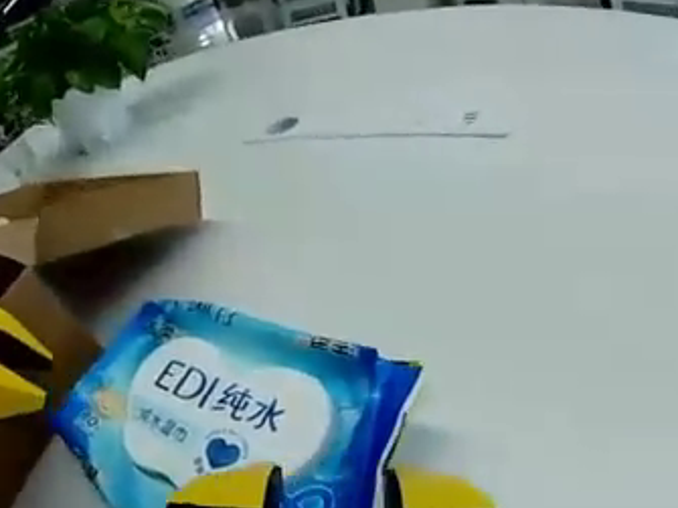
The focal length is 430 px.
Which is farther away in this picture, the potted plant at (69, 51) or pixel (381, 104)?
Answer: the potted plant at (69, 51)
Measure how far the pack at (241, 436) and pixel (47, 235) are from each other. I need it in cm. Round it. Say it as you would aloud.
Answer: seventeen centimetres
Is the box at (59, 233) less than 10 centimetres out from the lens?
Answer: no
Quick one: depth of pixel (339, 245) in cm? Round it. Say it as you would aloud.
Answer: twenty-nine centimetres
From where this photo was taken, how far away is pixel (387, 365) in cm? Round it. Say it as you would aloud.
Answer: seventeen centimetres
Looking at this photo, what's the depth of the pack at (241, 436) in cm? Round it. Say it as you would aloud.
Answer: sixteen centimetres
